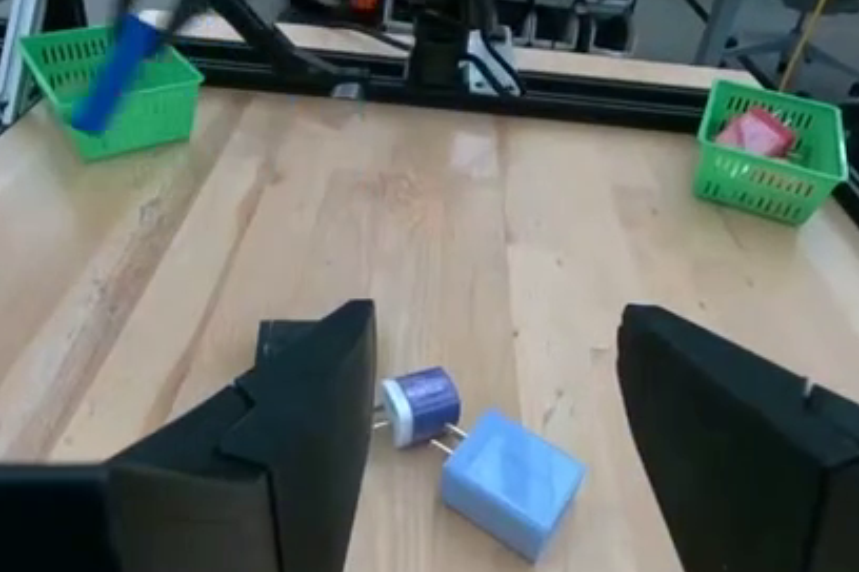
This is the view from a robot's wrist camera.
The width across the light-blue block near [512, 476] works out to six centimetres.
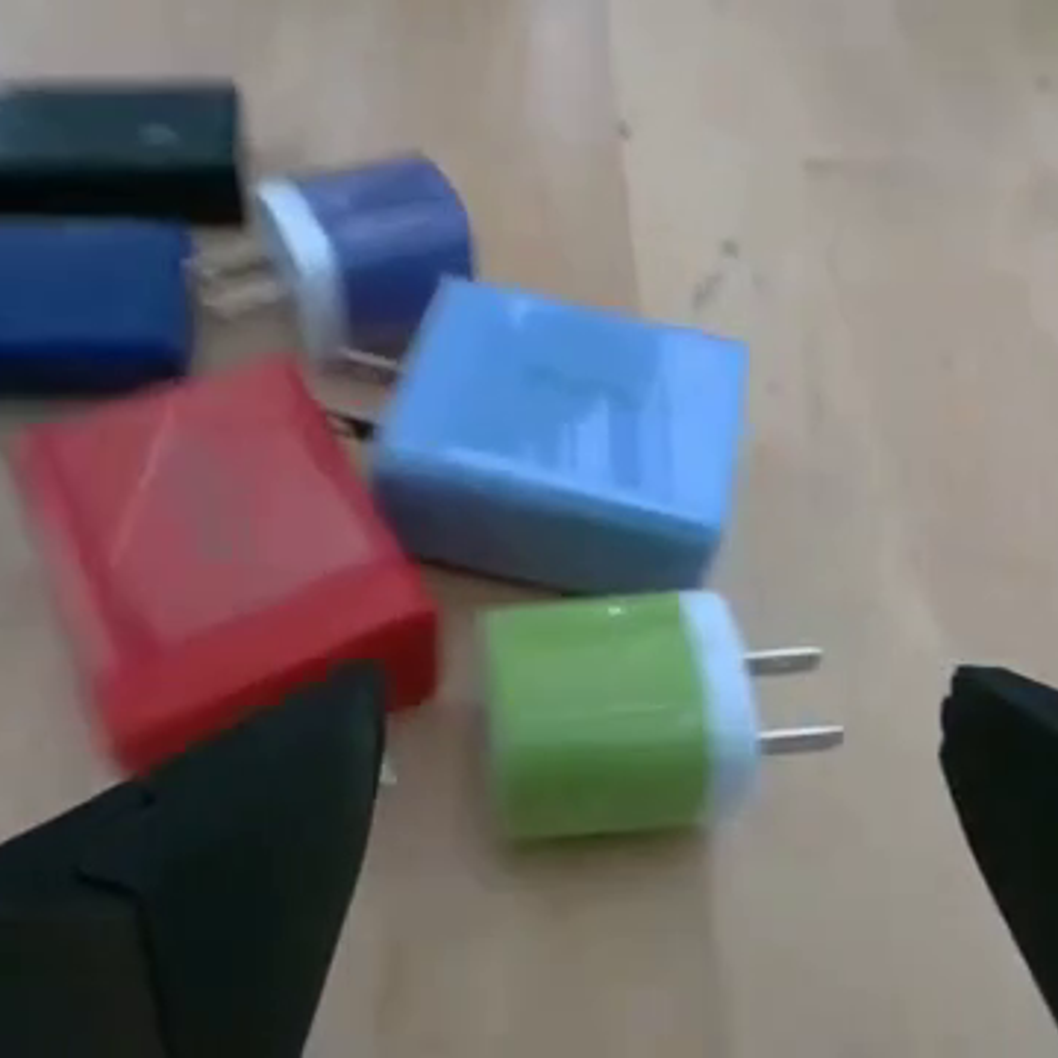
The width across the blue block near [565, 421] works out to five centimetres.
